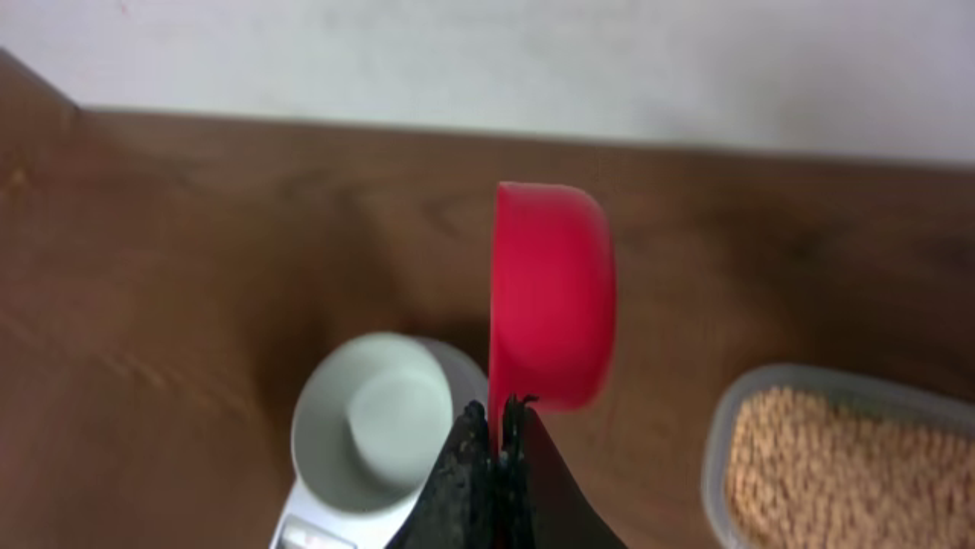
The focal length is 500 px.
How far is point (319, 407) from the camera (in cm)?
36.6
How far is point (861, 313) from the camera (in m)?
0.36
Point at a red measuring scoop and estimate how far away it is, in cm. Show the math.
Pixel: (553, 267)
Edge pixels: (492, 315), (614, 318)
Size in the image = √((614 − 492)² + (318 − 315)²) = 122 px
Real size ≈ 2.7 cm
Distance = focal length × real size ÷ size in the image = 500 × 2.7 ÷ 122 = 11.1 cm
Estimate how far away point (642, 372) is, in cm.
38.7
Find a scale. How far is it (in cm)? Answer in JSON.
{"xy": [316, 526], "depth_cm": 37.6}
